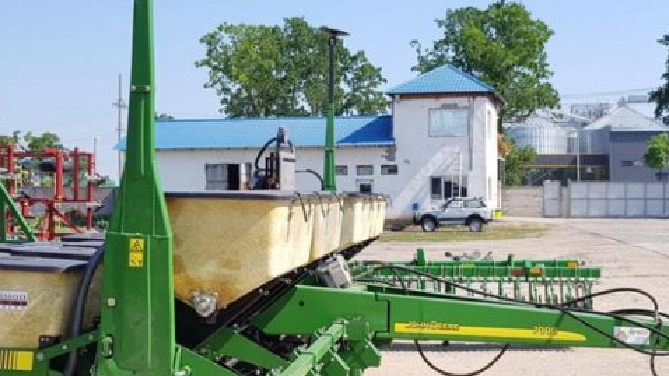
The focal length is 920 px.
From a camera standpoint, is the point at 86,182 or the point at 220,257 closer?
the point at 220,257

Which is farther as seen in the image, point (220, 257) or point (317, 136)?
point (317, 136)

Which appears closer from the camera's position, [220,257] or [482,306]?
[220,257]

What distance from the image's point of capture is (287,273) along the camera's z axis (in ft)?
17.4

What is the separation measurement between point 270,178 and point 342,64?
65.7 meters

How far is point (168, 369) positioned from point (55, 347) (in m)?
0.58

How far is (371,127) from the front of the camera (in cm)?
4615

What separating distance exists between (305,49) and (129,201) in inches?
2677

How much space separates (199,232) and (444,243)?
27814mm

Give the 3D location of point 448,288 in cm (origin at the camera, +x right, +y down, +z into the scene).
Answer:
(130, 114, 1040)

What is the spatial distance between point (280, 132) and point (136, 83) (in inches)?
85.9

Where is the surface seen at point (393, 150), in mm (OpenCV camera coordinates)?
(2909, -1831, 44359)

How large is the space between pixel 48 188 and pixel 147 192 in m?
24.2

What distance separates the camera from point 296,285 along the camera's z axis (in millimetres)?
5861

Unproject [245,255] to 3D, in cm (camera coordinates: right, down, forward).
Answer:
(-42, 32, 449)

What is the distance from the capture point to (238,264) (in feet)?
14.7

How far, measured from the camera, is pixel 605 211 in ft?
184

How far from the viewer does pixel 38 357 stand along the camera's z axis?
4443 mm

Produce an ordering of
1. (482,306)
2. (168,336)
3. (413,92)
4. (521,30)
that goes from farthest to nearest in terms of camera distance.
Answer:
(521,30) > (413,92) > (482,306) > (168,336)

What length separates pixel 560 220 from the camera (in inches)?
2091

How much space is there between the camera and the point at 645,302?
15162 mm

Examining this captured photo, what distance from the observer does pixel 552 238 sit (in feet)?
113

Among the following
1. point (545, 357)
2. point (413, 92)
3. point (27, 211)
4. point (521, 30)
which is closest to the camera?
point (545, 357)
